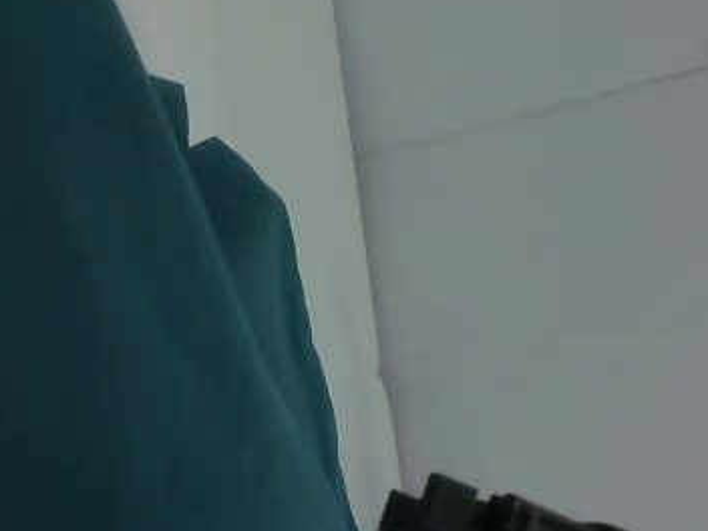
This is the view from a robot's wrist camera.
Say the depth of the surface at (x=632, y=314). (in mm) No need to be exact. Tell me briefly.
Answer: 882 mm, roughly.
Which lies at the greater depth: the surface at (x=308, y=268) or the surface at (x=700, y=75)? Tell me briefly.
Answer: The farther one is the surface at (x=700, y=75).
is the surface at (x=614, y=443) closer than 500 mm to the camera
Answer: no
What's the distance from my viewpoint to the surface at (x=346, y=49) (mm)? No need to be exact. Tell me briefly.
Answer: That's 1039 mm.
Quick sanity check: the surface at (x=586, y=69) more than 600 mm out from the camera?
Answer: yes
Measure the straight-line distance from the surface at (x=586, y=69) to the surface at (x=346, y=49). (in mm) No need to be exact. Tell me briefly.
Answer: Looks like 203 mm.
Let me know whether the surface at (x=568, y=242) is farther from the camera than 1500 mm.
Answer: no
